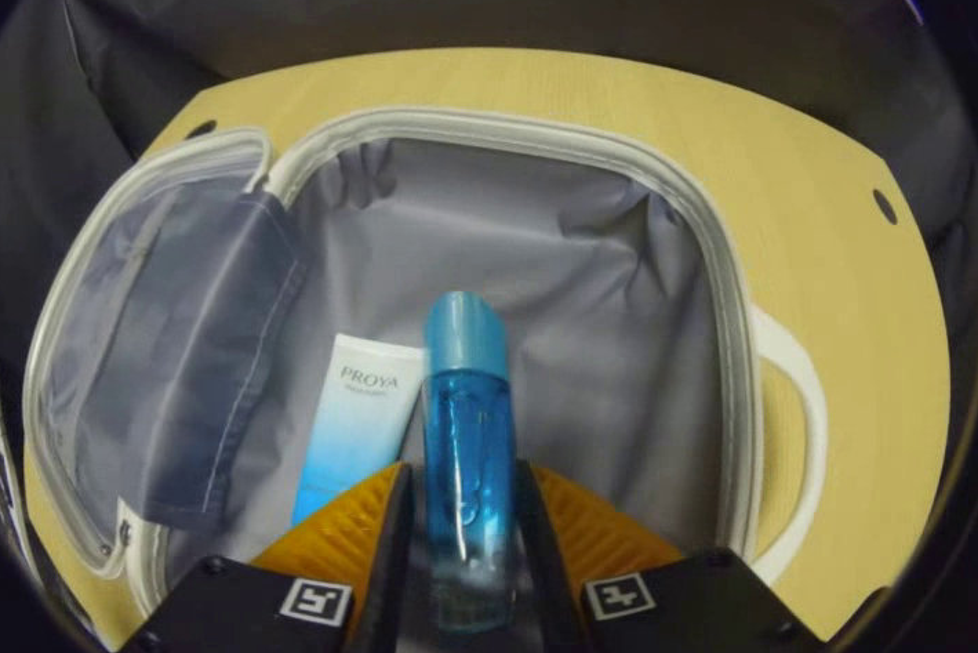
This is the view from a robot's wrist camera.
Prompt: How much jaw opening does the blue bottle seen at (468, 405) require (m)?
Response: It measures about 0.029 meters.

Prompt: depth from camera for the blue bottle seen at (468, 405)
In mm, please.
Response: Somewhere near 142 millimeters.

